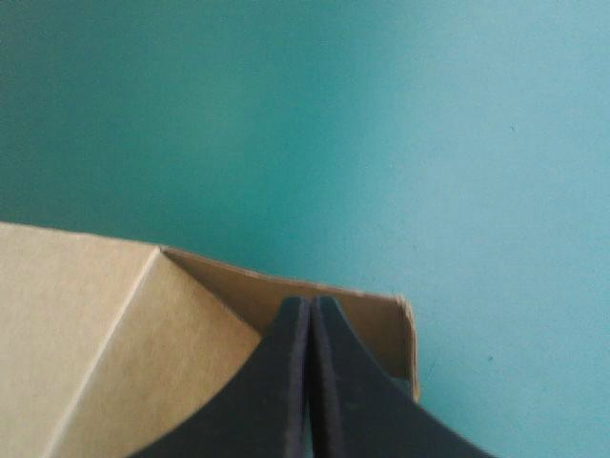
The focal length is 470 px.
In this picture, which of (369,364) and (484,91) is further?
(484,91)

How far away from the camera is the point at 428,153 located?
381mm

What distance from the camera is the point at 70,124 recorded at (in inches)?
18.37

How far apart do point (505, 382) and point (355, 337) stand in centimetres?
26.7

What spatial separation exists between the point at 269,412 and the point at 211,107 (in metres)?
0.397

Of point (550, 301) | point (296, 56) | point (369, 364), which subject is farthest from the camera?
point (296, 56)

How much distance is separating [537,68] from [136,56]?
1.218ft

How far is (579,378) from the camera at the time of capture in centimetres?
30.8

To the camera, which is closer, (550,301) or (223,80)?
(550,301)

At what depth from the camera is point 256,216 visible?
0.393 meters

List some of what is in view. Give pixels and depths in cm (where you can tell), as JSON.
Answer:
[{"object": "teal-green cover", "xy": [381, 114], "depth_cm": 40.1}, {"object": "box", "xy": [87, 325]}]

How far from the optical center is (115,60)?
48.2 cm

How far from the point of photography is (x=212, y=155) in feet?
1.383

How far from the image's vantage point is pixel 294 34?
1.467 feet

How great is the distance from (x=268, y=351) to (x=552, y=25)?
1.355 feet

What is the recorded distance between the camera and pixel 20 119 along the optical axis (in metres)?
0.482

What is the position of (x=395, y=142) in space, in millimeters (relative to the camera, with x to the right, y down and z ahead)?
(75, -53, 390)

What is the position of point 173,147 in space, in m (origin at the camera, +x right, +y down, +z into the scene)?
(-0.119, -0.054, 0.432)
